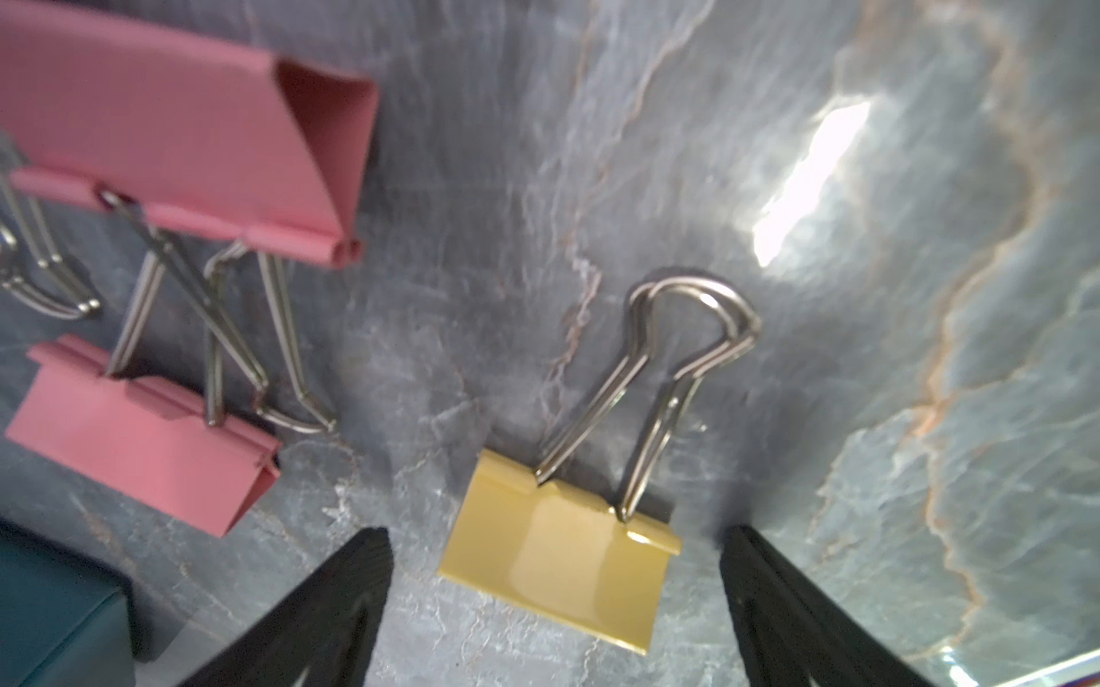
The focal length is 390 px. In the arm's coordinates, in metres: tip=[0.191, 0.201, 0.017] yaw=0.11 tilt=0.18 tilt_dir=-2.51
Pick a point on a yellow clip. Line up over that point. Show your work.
Yellow clip: at (560, 565)
Going straight down, the gripper lands at: (554, 554)
Error right in the picture ≈ 0.002 m
Error up in the picture ≈ 0.006 m (measured in the arm's xy plane; from this camera angle, the point appears below the landing spot)
Picture right, in the arm's axes = (cos(yaw), sin(yaw)) = (cos(0.11), sin(0.11)) = (0.994, 0.110)
Picture up, in the arm's axes = (-sin(yaw), cos(yaw)) = (-0.110, 0.994)
Move = error right × picture right + error up × picture up = 0.002 × (0.994, 0.110) + 0.006 × (-0.110, 0.994) = (0.001, 0.006) m
New position = tip + move = (0.191, 0.201) + (0.001, 0.006) = (0.192, 0.207) m
Length of the move = √(0.001² + 0.006²) = 0.006 m
Already lined up (within 0.02 m)? 0.006 < 0.02, so yes
